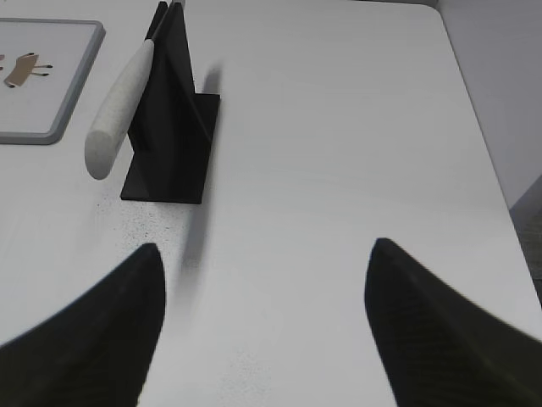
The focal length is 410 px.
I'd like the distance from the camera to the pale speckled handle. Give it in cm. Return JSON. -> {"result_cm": 25.6}
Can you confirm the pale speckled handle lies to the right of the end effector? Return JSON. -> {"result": false}
